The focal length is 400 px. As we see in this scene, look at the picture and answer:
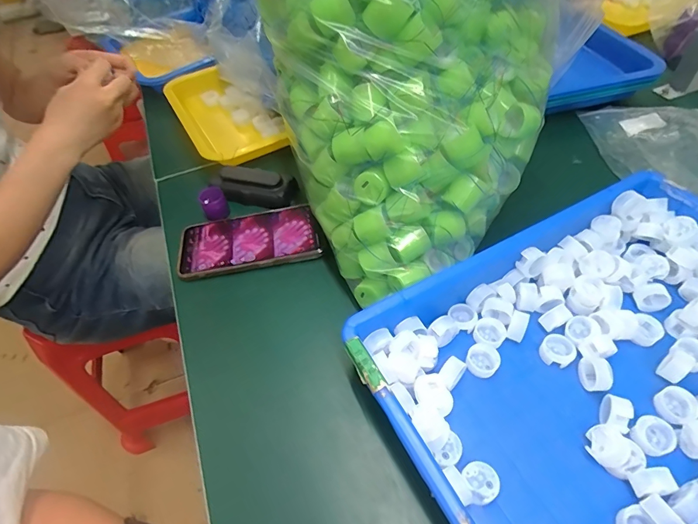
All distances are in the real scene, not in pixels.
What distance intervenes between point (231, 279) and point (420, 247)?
210mm

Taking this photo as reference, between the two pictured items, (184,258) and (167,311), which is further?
(167,311)

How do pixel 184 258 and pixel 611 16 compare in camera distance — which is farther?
pixel 611 16

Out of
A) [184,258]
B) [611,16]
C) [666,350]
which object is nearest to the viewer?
[666,350]

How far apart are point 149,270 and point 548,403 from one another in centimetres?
58.8

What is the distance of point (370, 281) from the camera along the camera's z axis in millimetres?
376

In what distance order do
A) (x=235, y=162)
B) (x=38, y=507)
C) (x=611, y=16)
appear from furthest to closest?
(x=611, y=16)
(x=235, y=162)
(x=38, y=507)

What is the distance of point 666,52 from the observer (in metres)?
0.650

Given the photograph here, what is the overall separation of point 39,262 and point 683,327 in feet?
2.631

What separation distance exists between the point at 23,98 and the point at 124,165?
0.171 meters

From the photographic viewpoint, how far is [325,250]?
17.42 inches

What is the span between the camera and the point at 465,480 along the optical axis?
29.3 centimetres

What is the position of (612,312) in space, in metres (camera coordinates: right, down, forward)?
(0.236, 0.045, 0.359)

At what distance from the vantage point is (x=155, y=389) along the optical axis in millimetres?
1118

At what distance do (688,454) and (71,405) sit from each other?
1.366m

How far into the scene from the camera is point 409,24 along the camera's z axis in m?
0.310

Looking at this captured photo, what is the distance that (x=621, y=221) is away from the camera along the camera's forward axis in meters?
0.399

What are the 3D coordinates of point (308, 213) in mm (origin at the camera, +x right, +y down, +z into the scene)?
(-47, -57, 467)

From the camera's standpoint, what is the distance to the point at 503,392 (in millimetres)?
342

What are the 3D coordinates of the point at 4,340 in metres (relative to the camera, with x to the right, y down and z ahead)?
(-1.029, 0.235, 1.196)

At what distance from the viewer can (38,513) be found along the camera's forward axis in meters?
0.300

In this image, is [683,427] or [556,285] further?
[556,285]

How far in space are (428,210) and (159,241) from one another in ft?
1.623
